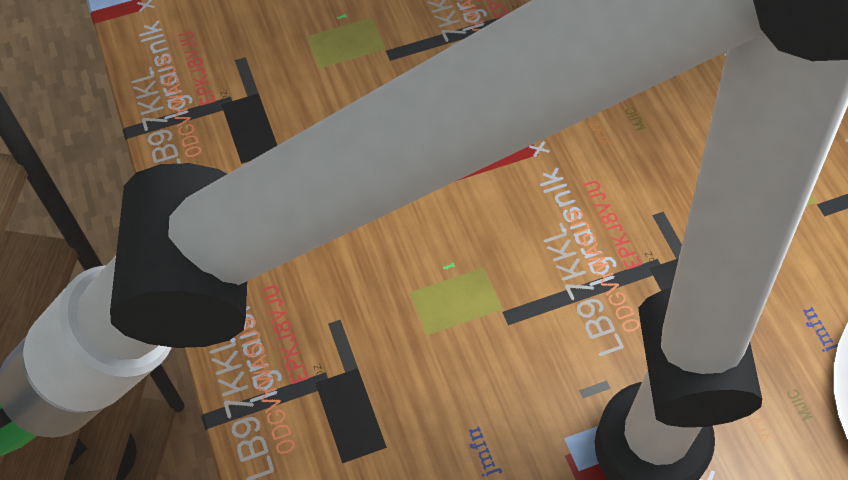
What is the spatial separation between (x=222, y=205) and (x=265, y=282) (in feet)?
1.24

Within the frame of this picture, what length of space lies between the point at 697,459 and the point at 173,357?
44.05 inches

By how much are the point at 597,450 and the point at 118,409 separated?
88.2 cm

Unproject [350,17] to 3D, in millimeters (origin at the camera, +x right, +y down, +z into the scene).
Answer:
(-64, -194, 930)

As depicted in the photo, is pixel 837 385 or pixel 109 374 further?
pixel 837 385

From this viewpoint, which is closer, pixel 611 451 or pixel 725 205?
pixel 725 205

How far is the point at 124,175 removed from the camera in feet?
5.99

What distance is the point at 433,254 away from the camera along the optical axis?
81.3 cm

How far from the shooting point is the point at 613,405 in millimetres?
714

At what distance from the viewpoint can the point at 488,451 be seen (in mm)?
736

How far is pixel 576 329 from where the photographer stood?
780 mm

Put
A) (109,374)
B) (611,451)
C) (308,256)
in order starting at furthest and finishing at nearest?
(308,256)
(611,451)
(109,374)

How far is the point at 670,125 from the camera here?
86.8cm

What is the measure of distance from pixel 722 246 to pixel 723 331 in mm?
81

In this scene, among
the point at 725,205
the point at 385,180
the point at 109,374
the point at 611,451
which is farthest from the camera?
the point at 611,451

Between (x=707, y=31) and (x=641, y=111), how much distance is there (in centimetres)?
56.5

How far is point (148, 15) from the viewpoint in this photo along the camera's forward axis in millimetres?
935

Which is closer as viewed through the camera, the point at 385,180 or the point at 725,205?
the point at 385,180

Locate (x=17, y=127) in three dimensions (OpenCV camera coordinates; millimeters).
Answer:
(-375, -104, 984)

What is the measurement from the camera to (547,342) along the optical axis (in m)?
0.78

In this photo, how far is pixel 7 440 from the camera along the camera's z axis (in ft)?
1.99

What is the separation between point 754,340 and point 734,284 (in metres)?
0.33

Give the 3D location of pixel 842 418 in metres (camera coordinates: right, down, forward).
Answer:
(0.286, 0.122, 0.728)
